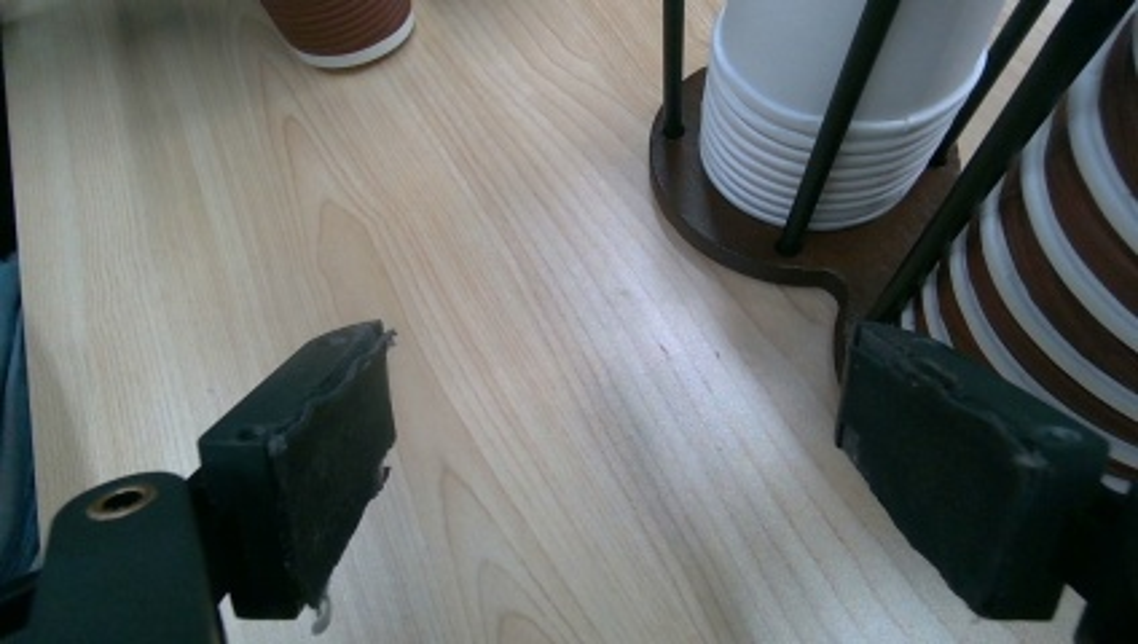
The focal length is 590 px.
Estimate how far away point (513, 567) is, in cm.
16.8
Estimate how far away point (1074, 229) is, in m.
0.097
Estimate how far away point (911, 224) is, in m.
0.191
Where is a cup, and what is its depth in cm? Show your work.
Position in the image: (342, 33)
Opposite edges: (283, 34), (409, 34)
Size in pixels = 409 - 283 = 126 px
Real size ≈ 5.6 cm
Depth = focal length × real size / size in pixels = 590 × 5.6 / 126 = 26.2 cm
